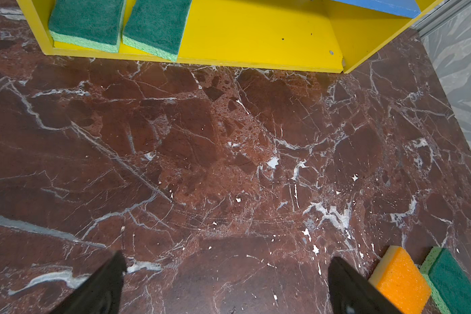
Looking through the wrist camera, do I go up or down to face the green sponge at (86,22) head-on? Answer in JSON.

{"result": "up"}

need the TCP aimed at the orange sponge at (398,280), camera frame up or down? Answer in JSON.

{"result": "down"}

Along the approach vector, what's the offset from the TCP to the orange sponge at (398,280) in meters? Answer in JSON.

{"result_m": 0.139}

How big is the sideways gap from the hand to the orange sponge at (398,280), and which way in meters? Answer in JSON. Count left as positive.

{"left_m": -0.247}

How much distance separates the camera from the green sponge at (86,22) in meters? Answer in JSON.

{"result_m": 0.269}

